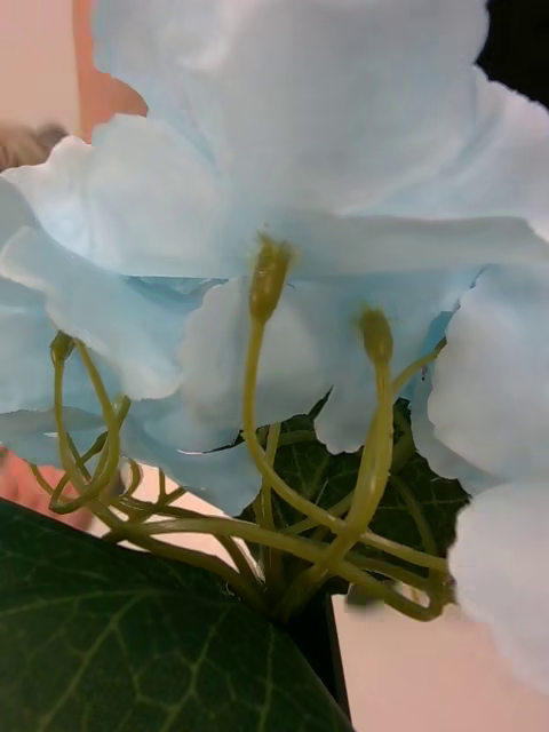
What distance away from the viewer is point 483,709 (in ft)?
0.857

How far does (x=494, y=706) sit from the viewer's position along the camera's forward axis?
0.853ft

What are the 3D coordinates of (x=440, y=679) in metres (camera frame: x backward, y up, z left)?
(-0.278, -0.196, -0.108)

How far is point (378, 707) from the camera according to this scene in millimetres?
282

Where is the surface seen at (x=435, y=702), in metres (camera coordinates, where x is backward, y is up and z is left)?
(-0.272, -0.206, -0.102)

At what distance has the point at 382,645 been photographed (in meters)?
0.304

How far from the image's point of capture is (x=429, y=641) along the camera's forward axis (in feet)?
0.965

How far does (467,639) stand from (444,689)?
3.2 centimetres

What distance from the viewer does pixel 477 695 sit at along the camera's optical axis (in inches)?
10.48

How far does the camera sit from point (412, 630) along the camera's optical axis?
0.991 ft

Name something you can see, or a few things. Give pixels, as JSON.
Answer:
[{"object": "broad dark leaf", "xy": [138, 651]}]

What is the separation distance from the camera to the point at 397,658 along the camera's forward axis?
0.295 meters
